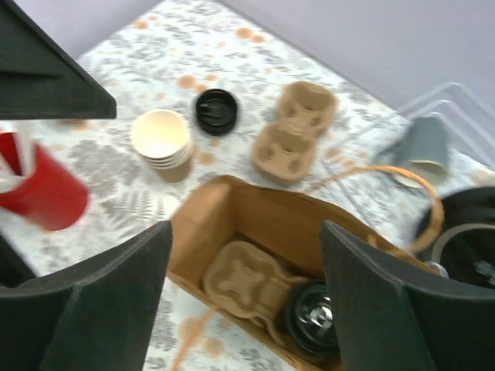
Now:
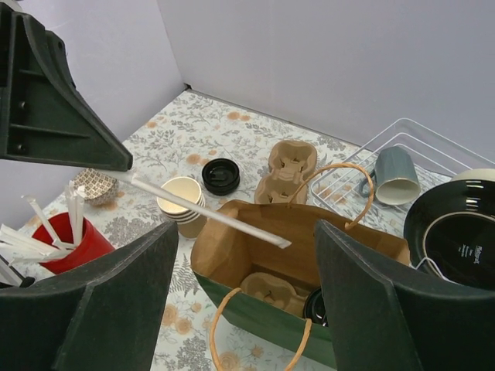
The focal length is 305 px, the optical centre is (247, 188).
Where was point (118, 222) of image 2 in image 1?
[86, 146]
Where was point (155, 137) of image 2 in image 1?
[143, 43]
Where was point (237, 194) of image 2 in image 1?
[232, 136]
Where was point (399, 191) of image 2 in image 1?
[422, 172]
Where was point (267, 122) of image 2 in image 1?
[284, 50]
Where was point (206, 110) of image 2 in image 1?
[211, 19]
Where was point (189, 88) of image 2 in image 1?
out of view
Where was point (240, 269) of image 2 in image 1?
[221, 240]
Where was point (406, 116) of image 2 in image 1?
[457, 80]
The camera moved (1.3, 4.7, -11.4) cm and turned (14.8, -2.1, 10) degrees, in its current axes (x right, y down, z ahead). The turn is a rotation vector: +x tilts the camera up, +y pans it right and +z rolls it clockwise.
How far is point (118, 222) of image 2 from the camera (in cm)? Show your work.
In image 1: (86, 146)
Lens distortion: small
Corrected for the turn = (86, 146) rotated by (-14.8, 2.1, -10) degrees = (101, 252)
Shift in y = 252 - 222 = 30 px
Pixels from centre = 252 - 188 = 64 px
Depth = (focal length * move down - pixels from centre * move ahead) / shift = (305 * 4.7 - 64 * (-11.4)) / 30 = (1433.5 - (-729.6)) / 30 = 2163.1 / 30 = 72.1 cm
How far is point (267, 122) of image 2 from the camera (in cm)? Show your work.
In image 1: (284, 50)
Lens distortion: small
Corrected for the turn = (284, 50) rotated by (-14.8, 2.1, -10) degrees = (276, 131)
Shift in x = 276 - 267 = 9 px, too small to triangulate
Depth ≈ 89.5 cm
